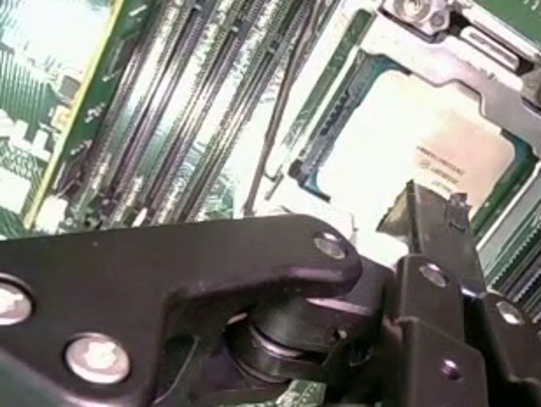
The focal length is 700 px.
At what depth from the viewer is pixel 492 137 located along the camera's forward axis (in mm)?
179

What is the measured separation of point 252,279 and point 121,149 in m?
0.109

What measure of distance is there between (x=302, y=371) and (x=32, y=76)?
0.124 metres

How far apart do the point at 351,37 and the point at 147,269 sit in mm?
109

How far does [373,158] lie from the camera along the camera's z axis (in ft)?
0.604

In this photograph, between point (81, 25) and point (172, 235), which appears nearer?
point (172, 235)

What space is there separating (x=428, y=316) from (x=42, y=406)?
5.9 centimetres

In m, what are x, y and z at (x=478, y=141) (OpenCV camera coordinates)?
(0.055, -0.016, 0.179)

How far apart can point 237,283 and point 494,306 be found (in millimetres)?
51

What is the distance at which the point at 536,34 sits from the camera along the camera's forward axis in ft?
0.568

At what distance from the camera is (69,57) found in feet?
0.629

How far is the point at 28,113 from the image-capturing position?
200 millimetres

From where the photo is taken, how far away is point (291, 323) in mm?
107

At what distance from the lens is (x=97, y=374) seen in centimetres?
6.9

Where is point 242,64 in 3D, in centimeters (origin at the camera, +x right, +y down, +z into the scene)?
(-0.7, -3.5, 18.5)

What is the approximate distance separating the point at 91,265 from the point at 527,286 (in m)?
0.154

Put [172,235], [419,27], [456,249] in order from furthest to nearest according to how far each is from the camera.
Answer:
[419,27], [456,249], [172,235]

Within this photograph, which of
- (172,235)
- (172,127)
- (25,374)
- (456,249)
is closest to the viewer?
(25,374)

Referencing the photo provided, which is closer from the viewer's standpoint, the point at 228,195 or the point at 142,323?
the point at 142,323

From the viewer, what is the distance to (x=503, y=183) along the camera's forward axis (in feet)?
0.614

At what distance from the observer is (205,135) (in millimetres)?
194

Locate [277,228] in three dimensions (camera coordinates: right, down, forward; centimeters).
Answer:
(0.1, 0.4, 11.1)

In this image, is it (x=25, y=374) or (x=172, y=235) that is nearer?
(x=25, y=374)
